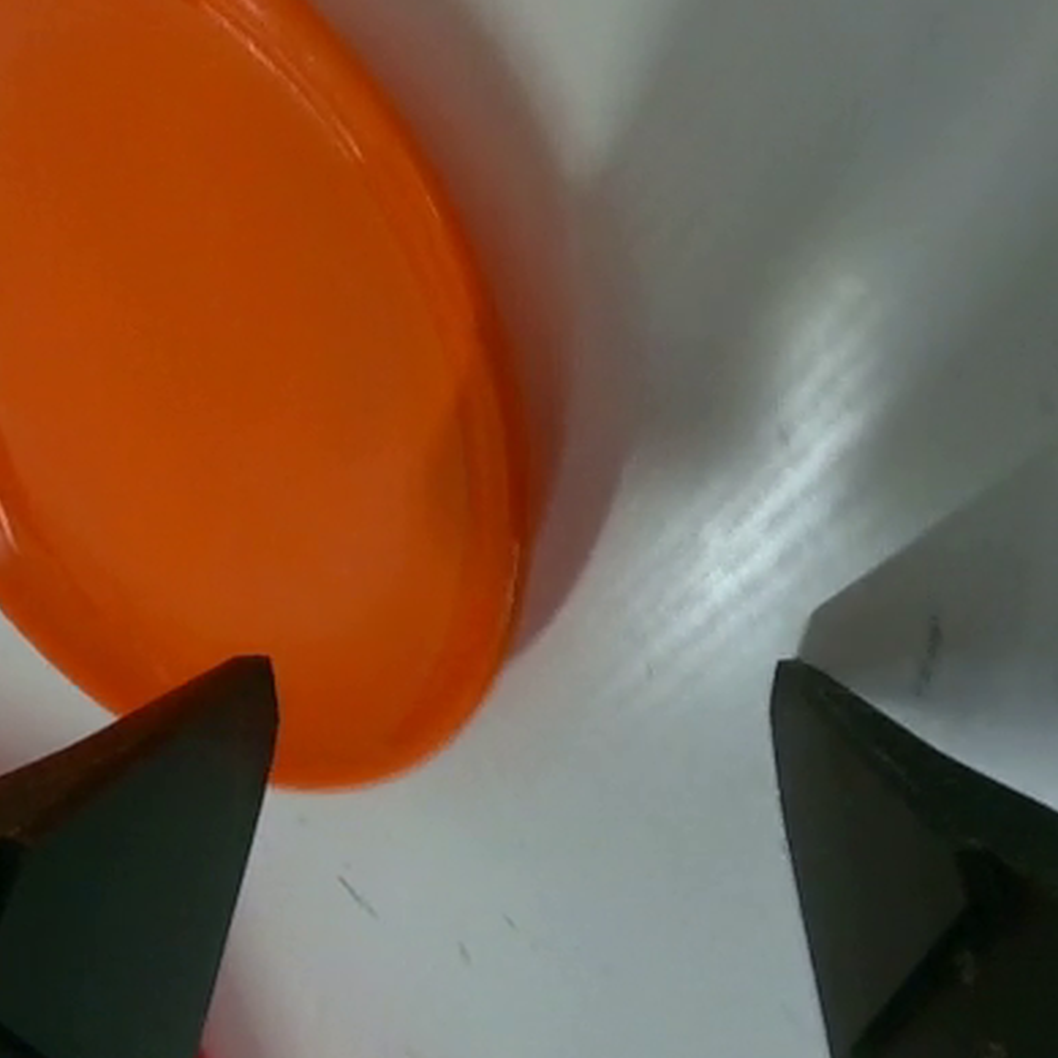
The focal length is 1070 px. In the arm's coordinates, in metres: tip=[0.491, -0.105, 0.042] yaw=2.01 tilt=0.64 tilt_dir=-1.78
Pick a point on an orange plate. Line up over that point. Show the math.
Orange plate: at (156, 363)
Where the gripper would land: (598, 609)
Offset right in the picture: about -0.086 m
Offset up in the picture: about 0.027 m
Picture right, in the arm's axes = (cos(yaw), sin(yaw)) = (cos(2.01), sin(2.01)) = (-0.425, 0.905)
Picture up, in the arm's axes = (-sin(yaw), cos(yaw)) = (-0.905, -0.425)
Move = offset right * picture right + offset up * picture up = -0.086 * (-0.425, 0.905) + 0.027 * (-0.905, -0.425) = (0.012, -0.089) m
Target = tip + move = (0.491, -0.105) + (0.012, -0.089) = (0.503, -0.194) m
Distance to move = sqrt(0.012^2 + (-0.089)^2) = 0.090 m
Already lined up (within 0.02 m)? 0.090 >= 0.02, so no
